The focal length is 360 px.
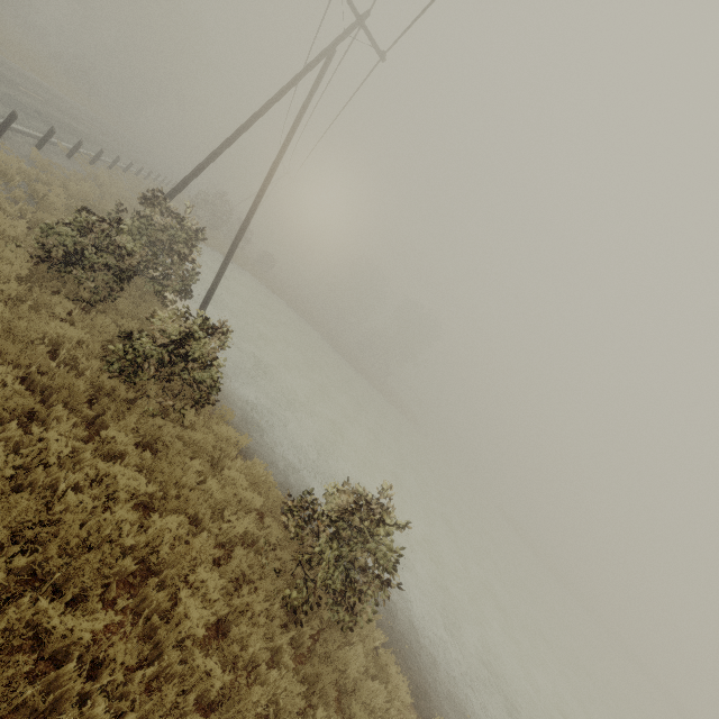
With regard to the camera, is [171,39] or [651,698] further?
[171,39]

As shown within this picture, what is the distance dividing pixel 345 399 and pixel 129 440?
22017 millimetres

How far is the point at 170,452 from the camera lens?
20.7 feet

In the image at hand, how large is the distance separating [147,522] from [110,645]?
1.53 metres

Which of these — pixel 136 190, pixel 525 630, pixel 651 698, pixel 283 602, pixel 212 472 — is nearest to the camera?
pixel 283 602

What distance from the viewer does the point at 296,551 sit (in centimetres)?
741

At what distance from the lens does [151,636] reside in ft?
14.6

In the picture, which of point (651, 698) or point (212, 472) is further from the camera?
point (651, 698)

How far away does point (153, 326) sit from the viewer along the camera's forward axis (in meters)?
7.20

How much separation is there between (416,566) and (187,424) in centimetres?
1031

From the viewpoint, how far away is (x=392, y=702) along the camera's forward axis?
6367mm

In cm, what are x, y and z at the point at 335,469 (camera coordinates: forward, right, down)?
(1436, -96, 438)

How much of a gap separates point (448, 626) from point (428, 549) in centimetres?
469

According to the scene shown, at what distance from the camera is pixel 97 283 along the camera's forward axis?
9.52 m

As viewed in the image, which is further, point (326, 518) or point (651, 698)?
point (651, 698)

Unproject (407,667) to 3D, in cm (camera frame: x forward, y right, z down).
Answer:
(802, 106, 688)

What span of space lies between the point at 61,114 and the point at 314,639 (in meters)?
29.4

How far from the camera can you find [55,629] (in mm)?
3652

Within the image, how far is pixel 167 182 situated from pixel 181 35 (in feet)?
94.0

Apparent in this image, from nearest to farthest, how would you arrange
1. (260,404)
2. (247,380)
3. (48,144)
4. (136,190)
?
(260,404), (247,380), (48,144), (136,190)
